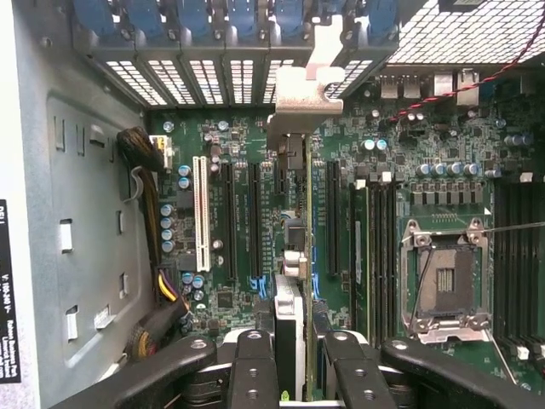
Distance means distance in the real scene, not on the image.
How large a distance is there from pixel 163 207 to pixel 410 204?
19.6 cm

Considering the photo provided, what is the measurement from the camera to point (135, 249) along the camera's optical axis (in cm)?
22.9

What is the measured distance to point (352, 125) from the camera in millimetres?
268

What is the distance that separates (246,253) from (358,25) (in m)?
0.18

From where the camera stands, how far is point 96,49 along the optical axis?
0.15 m

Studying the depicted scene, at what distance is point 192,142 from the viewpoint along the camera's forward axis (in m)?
0.26

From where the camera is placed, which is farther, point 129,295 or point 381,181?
point 381,181

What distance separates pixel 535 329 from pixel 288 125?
0.995ft

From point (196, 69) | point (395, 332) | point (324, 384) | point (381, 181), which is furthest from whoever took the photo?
point (395, 332)

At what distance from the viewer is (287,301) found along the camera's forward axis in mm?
137

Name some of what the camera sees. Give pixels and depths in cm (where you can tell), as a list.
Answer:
- gpu [294, 231]
- CPU socket [447, 282]: 27.8 cm
- motherboard [426, 163]: 27.4 cm

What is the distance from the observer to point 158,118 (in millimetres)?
257

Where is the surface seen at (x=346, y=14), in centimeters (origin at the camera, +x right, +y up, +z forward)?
(3.5, 9.0, 15.5)

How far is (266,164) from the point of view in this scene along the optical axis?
0.868 feet

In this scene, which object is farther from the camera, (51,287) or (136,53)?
(136,53)

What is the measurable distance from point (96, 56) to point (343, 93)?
0.15 m

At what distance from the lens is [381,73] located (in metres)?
0.25

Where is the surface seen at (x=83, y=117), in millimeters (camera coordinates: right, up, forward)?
(-90, 44, 159)
